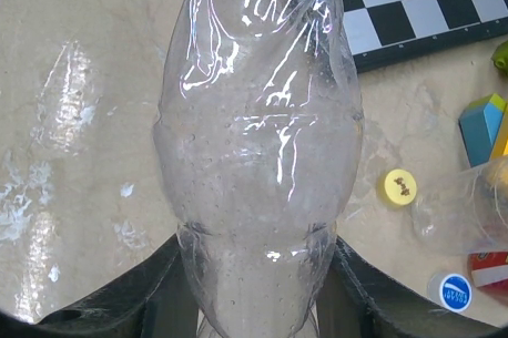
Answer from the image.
If the column index for the yellow cap near (395, 187) were accidentally copied from the bottle near (257, 132), would it be too small or too large, with columns numbered left to right? Answer: too small
If a sheet were pulled sideways across the picture so it covered the yellow cap near (395, 187) before the bottle near (257, 132), which side would it come from, left or right? Answer: right
Would the bottle near (257, 132) need a longer hook than the yellow cap near (395, 187) to pull it in to the camera? Answer: no
If you cropped rows off the bottom of the photo one at a time, which of the bottle near (257, 132) or the yellow cap near (395, 187) would disappear first? Answer: the yellow cap
